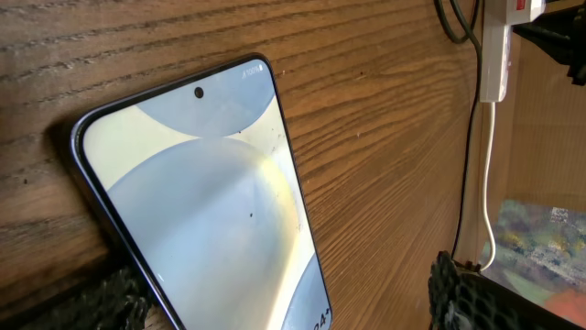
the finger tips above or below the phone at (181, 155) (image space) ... below
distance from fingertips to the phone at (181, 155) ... 5.1 centimeters
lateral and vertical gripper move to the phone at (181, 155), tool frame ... 3.6 centimeters left, 3.3 centimeters up
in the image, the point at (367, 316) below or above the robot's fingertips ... below
